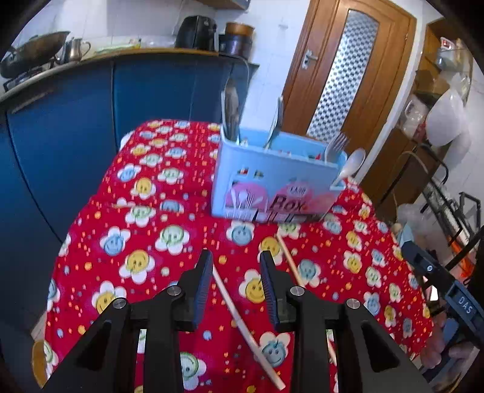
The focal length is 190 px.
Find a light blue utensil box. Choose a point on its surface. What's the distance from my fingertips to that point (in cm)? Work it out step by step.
Where the fingertips would meet: pixel (237, 255), depth ≈ 13.1 cm
Light blue utensil box: pixel (259, 184), depth ≈ 21.4 cm
Ahead = object depth − fingertip depth = 21.4 − 13.1 = 8.3 cm
Right of the fingertips ≈ 2.5 cm
Down from the fingertips ≈ -6.1 cm
Total distance = √(ahead² + right² + down²) = √(8.3² + 2.5² + (-6.1)²) = 10.6 cm
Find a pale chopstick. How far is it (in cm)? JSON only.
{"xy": [230, 306], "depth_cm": 16.6}
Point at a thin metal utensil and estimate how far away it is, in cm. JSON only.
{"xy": [274, 131], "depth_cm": 22.3}
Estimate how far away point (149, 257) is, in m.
0.185
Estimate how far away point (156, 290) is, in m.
0.162
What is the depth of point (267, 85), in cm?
130.3
